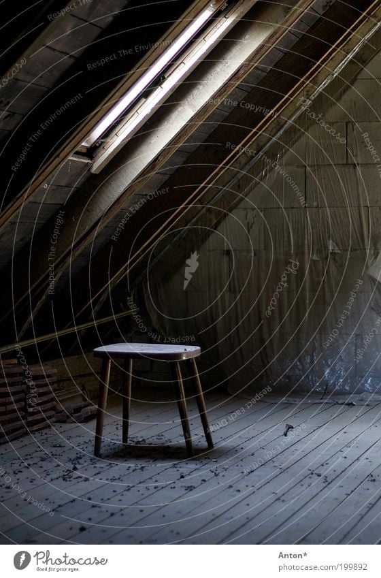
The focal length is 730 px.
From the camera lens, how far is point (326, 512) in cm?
249

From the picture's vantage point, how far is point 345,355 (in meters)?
4.41

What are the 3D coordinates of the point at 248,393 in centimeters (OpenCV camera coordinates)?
(36, 64, 450)

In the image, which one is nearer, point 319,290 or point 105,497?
point 105,497

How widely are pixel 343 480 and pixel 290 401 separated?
148 centimetres

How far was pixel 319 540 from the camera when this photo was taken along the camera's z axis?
2252 millimetres

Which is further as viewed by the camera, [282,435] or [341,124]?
[341,124]

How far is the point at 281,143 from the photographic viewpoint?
175 inches

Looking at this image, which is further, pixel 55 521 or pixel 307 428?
pixel 307 428

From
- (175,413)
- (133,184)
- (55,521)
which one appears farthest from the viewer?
(175,413)

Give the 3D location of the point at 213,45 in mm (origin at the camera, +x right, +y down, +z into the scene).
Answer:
(94, -1003, 3016)

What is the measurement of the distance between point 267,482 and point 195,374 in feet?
1.84

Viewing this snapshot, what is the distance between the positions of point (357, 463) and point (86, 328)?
1.89 meters

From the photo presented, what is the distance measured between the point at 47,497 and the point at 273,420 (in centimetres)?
156

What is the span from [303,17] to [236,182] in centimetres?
125

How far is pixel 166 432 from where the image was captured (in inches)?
143

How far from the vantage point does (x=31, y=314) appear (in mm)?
3639

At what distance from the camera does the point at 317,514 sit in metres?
2.47

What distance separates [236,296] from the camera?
460 cm

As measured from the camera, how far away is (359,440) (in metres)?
3.45

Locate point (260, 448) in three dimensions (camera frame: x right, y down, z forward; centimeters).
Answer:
(32, 72, 331)

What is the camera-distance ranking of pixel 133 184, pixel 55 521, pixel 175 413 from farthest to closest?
pixel 175 413
pixel 133 184
pixel 55 521

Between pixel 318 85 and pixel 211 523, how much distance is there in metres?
2.78
